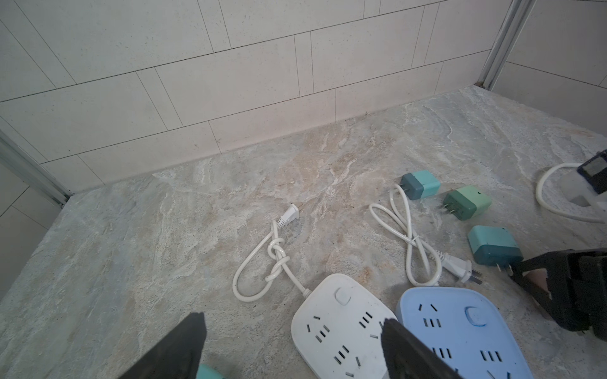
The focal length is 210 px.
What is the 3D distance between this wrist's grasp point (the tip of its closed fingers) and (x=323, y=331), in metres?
0.156

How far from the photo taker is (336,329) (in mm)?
225

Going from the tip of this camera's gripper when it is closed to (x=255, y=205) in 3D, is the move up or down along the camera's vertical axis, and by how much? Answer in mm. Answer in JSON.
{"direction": "up", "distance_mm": 44}

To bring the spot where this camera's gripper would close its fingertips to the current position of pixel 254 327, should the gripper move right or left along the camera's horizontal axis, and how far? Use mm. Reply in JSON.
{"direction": "left", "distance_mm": 48}

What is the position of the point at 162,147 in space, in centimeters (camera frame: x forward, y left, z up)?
(53.4, 32.9, 12.9)

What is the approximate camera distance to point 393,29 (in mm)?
498

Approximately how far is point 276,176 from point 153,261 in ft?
0.864

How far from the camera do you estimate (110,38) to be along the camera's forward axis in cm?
38.8

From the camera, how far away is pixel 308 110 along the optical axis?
1.867 ft

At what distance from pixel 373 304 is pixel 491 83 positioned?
30.17 inches

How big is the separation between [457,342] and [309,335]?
144mm

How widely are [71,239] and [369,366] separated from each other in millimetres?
555

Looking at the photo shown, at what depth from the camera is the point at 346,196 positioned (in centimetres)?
39.0

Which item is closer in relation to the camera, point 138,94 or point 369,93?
point 138,94

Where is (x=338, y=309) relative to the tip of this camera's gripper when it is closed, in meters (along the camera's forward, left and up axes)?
(0.143, -0.051, -0.062)

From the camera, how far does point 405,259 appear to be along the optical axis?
0.978 feet

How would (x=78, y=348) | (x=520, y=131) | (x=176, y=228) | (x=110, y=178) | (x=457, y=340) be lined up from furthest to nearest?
(x=110, y=178) > (x=520, y=131) > (x=176, y=228) > (x=78, y=348) > (x=457, y=340)

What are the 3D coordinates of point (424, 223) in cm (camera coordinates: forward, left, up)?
(33.3, -20.7, -3.2)

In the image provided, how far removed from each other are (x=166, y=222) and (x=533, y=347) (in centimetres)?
53.8

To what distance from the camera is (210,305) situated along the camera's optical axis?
29.1 cm

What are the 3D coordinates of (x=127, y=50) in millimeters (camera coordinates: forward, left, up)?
(404, 315, 272)

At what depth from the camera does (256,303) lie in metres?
0.285

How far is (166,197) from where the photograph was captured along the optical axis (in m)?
0.455

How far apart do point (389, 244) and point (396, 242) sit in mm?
12

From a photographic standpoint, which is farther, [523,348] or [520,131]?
[520,131]

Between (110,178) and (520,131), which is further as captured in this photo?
(110,178)

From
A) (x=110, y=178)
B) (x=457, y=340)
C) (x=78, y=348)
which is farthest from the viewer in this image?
(x=110, y=178)
